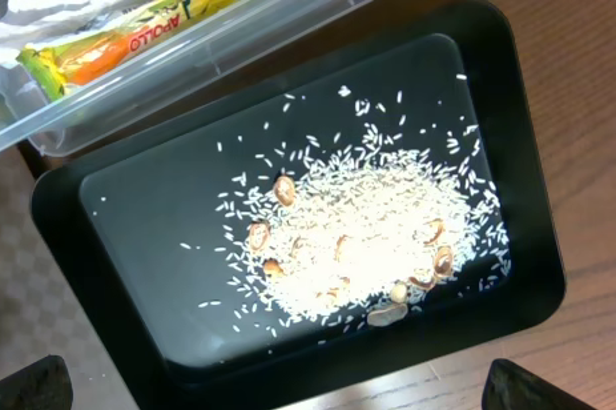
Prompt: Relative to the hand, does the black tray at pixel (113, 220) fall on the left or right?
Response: Going by the photo, left.

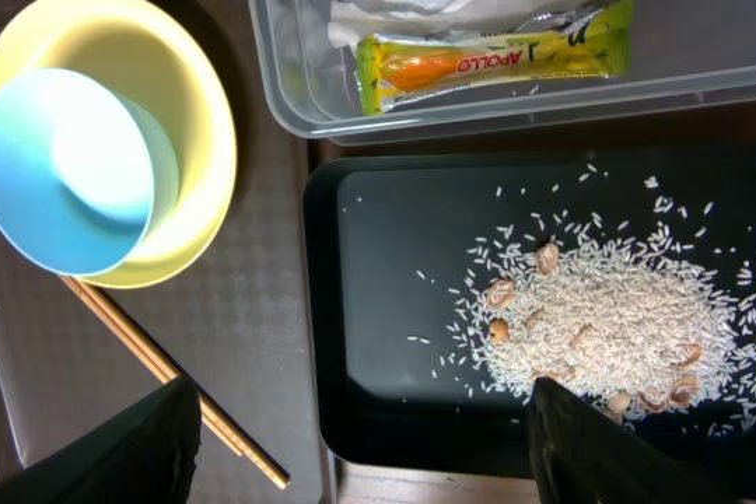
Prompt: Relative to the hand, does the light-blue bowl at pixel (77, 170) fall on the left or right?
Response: Going by the photo, left.

